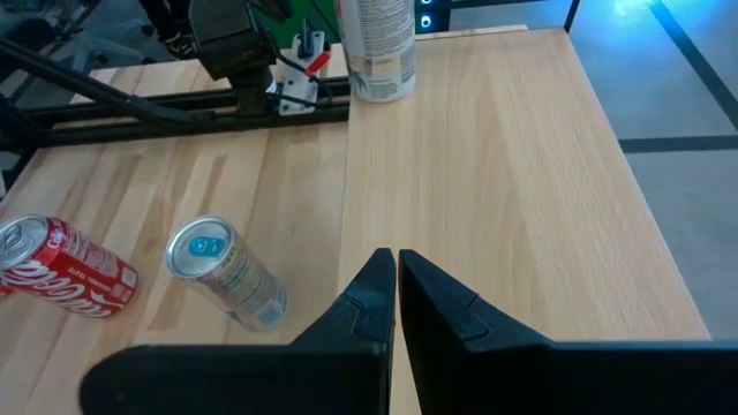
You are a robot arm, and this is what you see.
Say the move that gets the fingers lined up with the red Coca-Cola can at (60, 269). Left: 11.0 inches / down: 4.4 inches.
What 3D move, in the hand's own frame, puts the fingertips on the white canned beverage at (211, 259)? Left: 4.8 inches / down: 3.0 inches / forward: 5.6 inches.
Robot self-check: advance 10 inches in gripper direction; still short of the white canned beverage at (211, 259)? No.
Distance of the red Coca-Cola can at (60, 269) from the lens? Approx. 12.8 inches.
